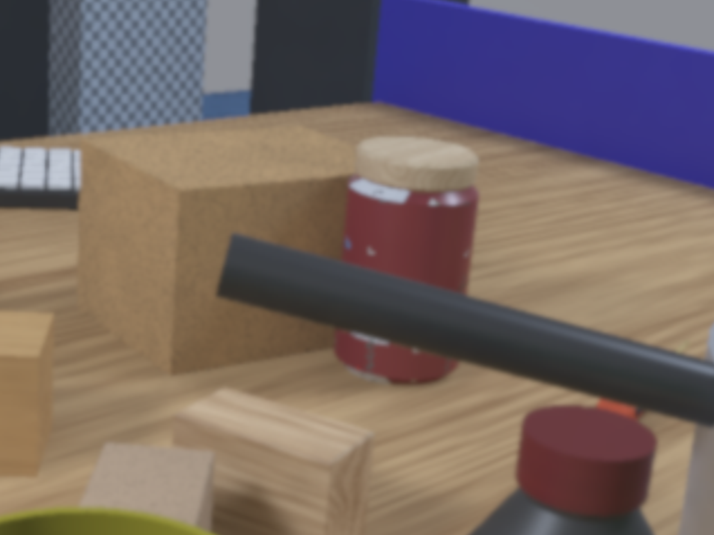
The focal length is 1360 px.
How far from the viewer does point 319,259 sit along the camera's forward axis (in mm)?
441

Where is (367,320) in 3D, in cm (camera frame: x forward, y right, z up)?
(43.8, 0.3, -1.7)

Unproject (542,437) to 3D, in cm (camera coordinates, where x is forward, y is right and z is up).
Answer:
(29.8, 4.1, -3.7)

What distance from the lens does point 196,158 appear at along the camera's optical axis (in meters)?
0.735

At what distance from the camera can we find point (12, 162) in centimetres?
102.9

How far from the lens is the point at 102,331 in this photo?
0.754m

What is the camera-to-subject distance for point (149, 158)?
0.726 m

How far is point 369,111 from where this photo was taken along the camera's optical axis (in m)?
1.439

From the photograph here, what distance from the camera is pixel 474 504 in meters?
0.593

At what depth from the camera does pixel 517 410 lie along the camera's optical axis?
27.51 inches

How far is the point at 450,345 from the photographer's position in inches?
17.36
